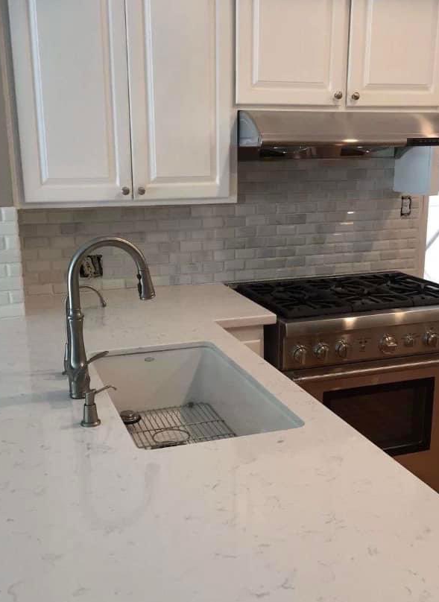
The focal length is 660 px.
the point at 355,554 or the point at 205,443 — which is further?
the point at 205,443

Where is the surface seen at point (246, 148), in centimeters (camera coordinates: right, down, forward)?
(10, -56, 246)

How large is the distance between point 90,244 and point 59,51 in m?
1.08

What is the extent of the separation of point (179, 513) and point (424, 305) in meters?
1.77

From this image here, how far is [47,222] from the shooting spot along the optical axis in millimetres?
2571

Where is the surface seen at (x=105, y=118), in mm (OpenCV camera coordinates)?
(-385, -618, 2273)

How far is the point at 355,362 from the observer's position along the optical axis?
2463mm

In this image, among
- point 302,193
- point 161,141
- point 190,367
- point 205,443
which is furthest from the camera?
point 302,193

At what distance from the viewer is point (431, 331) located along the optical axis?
8.36ft

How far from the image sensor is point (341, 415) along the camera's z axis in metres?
2.51

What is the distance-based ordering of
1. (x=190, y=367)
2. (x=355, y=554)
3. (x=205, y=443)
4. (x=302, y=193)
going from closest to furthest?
(x=355, y=554)
(x=205, y=443)
(x=190, y=367)
(x=302, y=193)

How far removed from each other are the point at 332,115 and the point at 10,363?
1489mm

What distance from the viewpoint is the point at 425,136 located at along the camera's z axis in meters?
2.47

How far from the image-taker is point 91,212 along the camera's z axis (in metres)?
2.62

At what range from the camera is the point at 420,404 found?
8.68ft

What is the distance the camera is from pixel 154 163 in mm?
2362

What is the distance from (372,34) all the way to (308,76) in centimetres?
30

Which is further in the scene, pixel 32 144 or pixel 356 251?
pixel 356 251

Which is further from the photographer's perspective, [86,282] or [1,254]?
[86,282]

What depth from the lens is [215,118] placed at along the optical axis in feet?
7.86

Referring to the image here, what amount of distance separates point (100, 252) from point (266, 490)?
177cm

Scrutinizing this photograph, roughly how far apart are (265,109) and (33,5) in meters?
0.85

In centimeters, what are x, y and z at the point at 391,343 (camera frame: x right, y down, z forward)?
(65, 16, 248)
